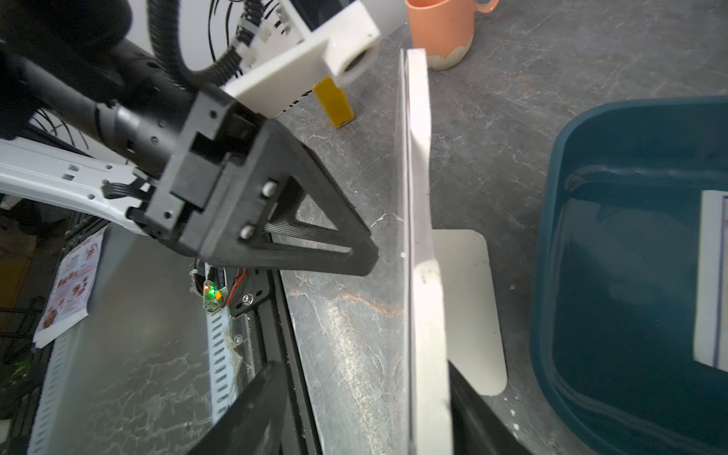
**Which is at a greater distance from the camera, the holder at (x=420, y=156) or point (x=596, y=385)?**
Point (x=596, y=385).

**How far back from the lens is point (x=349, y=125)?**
43.3 cm.

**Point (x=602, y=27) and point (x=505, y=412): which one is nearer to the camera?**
Point (x=505, y=412).

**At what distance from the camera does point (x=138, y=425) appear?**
34.7 cm.

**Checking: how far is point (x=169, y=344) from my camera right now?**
38.4 cm.

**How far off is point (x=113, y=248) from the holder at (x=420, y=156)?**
72.5 cm.

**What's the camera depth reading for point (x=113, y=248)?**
55.6 cm.

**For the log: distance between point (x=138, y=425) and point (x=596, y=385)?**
52.7 cm.

